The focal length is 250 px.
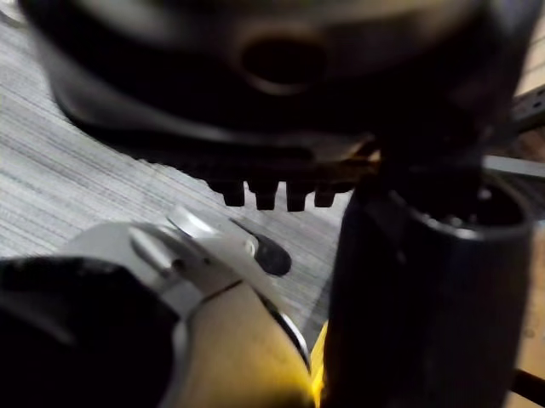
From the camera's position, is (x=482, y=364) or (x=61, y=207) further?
(x=61, y=207)

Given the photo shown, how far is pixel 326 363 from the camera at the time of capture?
71 mm

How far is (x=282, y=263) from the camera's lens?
0.616 meters

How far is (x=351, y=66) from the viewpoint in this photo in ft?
0.141

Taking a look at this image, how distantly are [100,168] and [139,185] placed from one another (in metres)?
0.083

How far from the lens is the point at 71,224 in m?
0.538

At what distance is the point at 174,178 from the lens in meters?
0.579

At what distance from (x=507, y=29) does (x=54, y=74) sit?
0.074 metres

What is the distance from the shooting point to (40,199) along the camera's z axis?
0.526 m

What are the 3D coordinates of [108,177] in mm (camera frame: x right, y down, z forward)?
(-377, -91, 552)

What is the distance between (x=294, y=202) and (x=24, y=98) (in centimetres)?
70.7

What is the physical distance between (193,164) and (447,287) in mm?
64

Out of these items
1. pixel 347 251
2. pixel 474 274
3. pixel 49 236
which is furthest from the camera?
pixel 49 236

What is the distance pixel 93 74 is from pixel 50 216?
0.664 meters

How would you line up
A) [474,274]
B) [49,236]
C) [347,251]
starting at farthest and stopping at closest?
[49,236], [347,251], [474,274]

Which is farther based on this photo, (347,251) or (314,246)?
(314,246)

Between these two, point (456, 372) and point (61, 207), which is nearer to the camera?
point (456, 372)

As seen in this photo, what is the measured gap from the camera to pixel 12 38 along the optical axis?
516 millimetres

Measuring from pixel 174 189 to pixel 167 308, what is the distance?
0.582 m

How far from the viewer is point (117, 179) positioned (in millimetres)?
555

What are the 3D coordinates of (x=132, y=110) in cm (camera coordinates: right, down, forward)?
(-2.9, -2.1, 5.0)

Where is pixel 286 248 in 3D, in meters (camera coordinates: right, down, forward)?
(0.007, 0.073, 0.631)

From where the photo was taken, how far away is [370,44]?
0.040 meters
